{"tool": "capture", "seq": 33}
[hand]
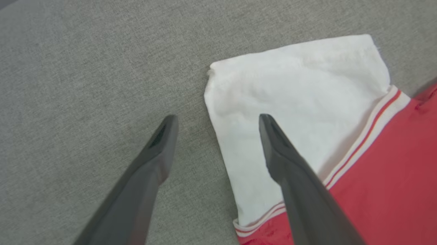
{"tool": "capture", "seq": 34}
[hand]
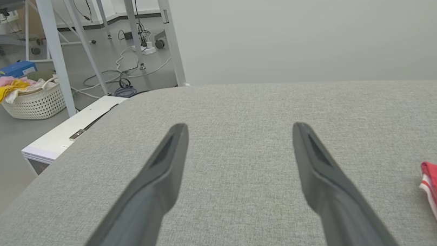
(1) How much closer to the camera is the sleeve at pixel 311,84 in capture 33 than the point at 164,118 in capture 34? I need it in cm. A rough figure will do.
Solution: 26 centimetres
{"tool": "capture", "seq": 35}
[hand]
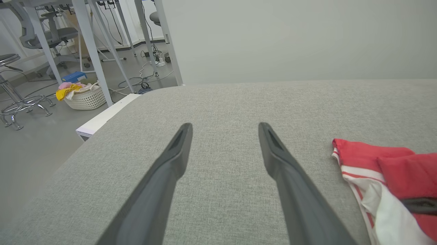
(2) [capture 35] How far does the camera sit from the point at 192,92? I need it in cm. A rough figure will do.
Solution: Around 42 centimetres
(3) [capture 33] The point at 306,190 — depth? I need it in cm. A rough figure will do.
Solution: Around 7 centimetres
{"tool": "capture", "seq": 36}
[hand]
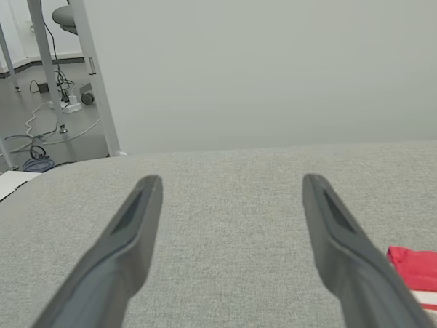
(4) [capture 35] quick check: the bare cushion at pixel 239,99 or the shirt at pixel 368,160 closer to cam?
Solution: The shirt
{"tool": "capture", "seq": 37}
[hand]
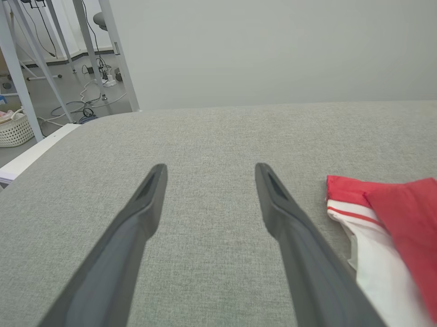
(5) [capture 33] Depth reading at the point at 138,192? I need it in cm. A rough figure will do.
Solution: Around 7 centimetres
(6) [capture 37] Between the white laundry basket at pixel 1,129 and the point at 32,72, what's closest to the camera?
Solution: The white laundry basket at pixel 1,129
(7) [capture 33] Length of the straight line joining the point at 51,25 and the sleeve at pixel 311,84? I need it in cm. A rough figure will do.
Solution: Around 21 centimetres
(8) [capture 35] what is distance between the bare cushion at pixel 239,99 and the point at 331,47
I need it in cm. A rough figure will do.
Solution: Around 44 centimetres
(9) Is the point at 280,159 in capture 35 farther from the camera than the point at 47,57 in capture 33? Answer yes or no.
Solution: No
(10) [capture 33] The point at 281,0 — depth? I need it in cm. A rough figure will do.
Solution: Around 15 centimetres
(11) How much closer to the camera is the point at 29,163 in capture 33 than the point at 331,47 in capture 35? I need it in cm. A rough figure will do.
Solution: 40 centimetres
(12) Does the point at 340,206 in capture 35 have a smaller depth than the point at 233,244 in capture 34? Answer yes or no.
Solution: Yes
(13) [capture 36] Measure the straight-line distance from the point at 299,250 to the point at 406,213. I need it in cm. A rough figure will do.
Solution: Around 11 centimetres
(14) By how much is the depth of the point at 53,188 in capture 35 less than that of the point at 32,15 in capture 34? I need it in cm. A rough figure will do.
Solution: 192 centimetres
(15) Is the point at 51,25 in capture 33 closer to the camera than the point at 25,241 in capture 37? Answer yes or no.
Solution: Yes
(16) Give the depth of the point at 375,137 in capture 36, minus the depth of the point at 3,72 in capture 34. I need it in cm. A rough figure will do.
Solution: -66 centimetres
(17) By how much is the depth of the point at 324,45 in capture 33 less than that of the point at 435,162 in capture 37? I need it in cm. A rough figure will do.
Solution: 11 centimetres
